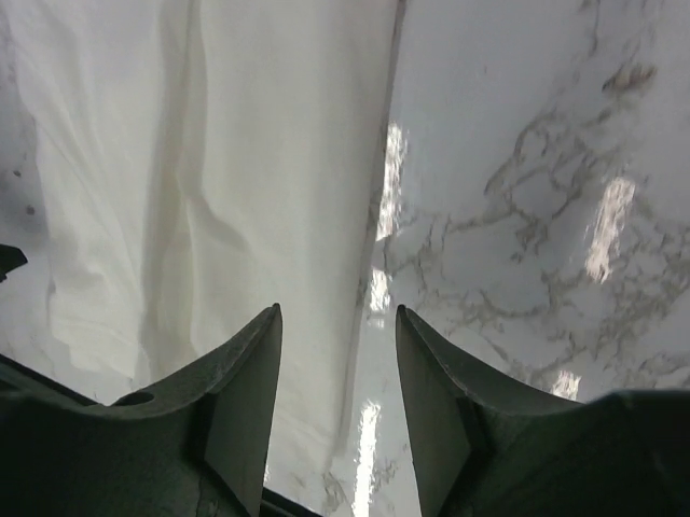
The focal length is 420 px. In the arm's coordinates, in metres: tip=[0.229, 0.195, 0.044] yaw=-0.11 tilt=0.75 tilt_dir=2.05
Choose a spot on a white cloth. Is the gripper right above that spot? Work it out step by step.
White cloth: pixel (209, 129)
Spot straight below the gripper: (378, 287)
Offset right in the picture ≈ -0.087 m
Offset up in the picture ≈ 0.067 m
Picture right, in the arm's axes = (cos(yaw), sin(yaw)) = (cos(-0.11), sin(-0.11)) = (0.994, -0.110)
Picture up, in the arm's axes = (-sin(yaw), cos(yaw)) = (0.110, 0.994)
Move = offset right × picture right + offset up × picture up = -0.087 × (0.994, -0.110) + 0.067 × (0.110, 0.994) = (-0.079, 0.076) m
Goal = tip + move = (0.229, 0.195) + (-0.079, 0.076) = (0.150, 0.271) m
Length of the move = √((-0.079)² + 0.076²) = 0.110 m
Lined up (within 0.02 m)? 0.110 ≥ 0.02, so no
